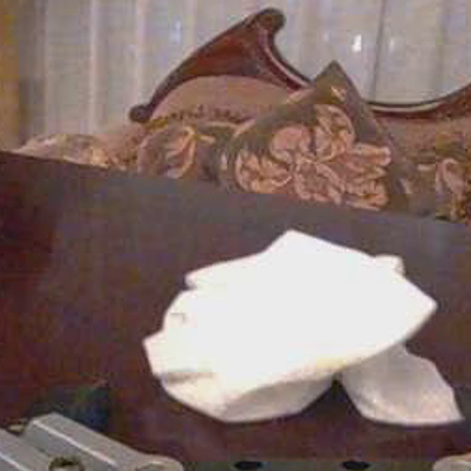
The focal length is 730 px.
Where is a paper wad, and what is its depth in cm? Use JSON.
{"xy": [289, 330], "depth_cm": 20.2}
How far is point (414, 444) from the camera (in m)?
0.207
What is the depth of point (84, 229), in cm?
36.7
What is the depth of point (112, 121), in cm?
261.9
